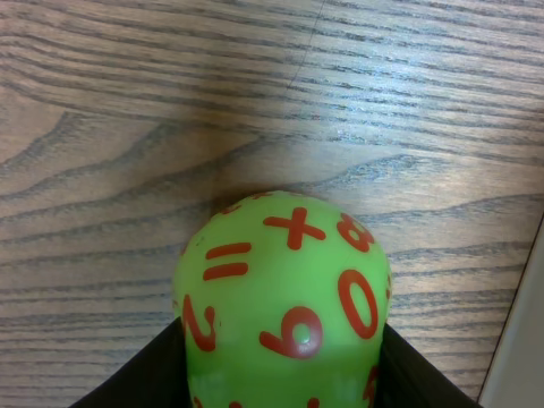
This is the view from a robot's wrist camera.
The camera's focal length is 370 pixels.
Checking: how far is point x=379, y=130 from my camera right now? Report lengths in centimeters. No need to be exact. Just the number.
12
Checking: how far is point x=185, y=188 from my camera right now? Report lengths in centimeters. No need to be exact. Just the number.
13
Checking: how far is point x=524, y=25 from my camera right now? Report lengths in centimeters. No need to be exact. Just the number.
12
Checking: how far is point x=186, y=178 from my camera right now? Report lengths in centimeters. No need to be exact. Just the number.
13
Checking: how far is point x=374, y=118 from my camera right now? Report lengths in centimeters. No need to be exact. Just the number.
12
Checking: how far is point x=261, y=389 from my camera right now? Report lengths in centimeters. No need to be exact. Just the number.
7
